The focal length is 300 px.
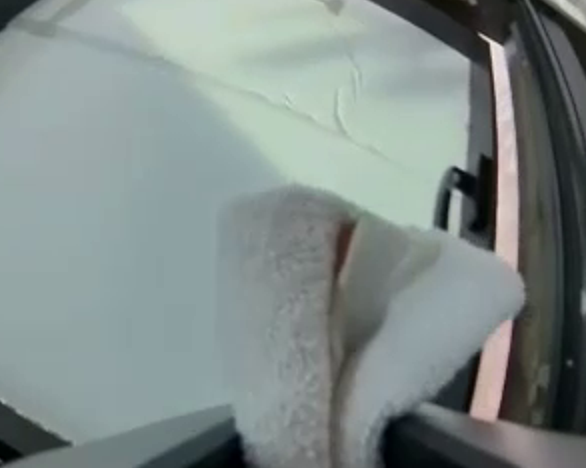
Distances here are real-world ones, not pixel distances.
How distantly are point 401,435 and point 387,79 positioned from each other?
0.410 meters

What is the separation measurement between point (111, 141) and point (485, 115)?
1.461 feet

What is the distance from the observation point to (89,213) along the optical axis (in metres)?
0.220

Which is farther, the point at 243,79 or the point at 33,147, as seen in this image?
the point at 243,79

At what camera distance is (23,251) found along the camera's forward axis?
19.5 cm

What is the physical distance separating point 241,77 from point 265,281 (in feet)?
0.971

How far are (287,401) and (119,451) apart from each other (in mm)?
47

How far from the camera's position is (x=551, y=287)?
185 mm

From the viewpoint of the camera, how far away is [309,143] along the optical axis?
0.297m

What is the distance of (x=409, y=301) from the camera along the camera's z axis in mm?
92

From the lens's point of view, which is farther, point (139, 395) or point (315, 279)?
point (139, 395)

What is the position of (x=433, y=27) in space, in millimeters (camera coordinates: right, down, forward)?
(260, -394, 480)

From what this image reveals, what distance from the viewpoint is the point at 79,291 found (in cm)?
19.7

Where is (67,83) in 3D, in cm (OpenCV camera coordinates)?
(-23.5, -16.0, 25.8)

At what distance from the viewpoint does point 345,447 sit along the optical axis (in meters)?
0.076

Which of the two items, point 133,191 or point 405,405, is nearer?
point 405,405

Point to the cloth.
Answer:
[341, 407]

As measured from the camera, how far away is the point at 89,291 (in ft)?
0.653
